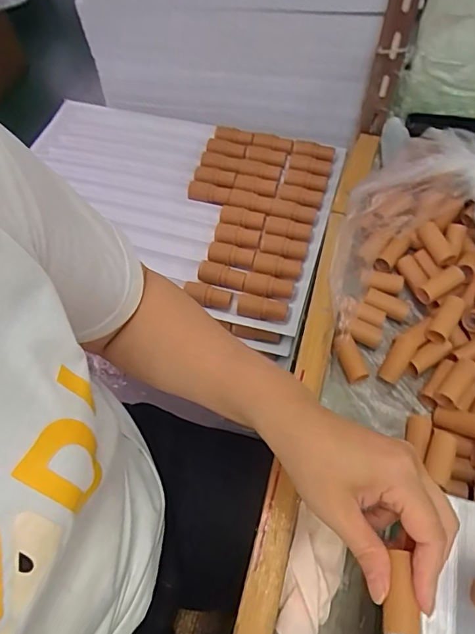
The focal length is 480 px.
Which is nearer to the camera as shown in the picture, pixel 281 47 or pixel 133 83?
pixel 281 47

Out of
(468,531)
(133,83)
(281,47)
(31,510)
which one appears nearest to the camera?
(31,510)

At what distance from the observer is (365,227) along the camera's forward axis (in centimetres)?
53.0

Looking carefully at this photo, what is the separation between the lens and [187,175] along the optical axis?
0.653 metres

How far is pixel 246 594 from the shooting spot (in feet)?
1.203

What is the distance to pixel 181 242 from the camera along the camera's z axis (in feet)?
1.967

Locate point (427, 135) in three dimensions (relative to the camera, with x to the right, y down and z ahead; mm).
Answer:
(221, -212, 558)

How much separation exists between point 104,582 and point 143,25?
0.681 m

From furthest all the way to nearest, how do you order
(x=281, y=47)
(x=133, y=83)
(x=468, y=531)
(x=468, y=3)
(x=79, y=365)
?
(x=133, y=83) > (x=281, y=47) > (x=468, y=3) > (x=468, y=531) > (x=79, y=365)

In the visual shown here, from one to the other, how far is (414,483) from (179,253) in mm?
397

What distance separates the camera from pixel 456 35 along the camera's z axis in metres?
0.540

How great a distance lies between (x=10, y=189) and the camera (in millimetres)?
244

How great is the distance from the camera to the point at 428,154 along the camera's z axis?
1.667 feet

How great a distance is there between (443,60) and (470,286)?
0.952 feet

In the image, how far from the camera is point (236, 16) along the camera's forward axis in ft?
2.037

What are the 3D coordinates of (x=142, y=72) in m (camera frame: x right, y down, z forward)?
(-0.144, -0.371, 0.717)

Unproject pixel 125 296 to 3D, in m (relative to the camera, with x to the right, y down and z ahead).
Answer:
(-0.088, -0.016, 0.371)

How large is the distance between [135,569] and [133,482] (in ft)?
0.217

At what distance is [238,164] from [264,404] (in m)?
0.415

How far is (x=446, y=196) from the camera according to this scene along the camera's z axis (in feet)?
1.644

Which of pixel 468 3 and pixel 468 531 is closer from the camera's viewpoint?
pixel 468 531

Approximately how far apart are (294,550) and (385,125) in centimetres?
52.8

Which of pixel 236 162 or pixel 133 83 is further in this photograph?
pixel 133 83
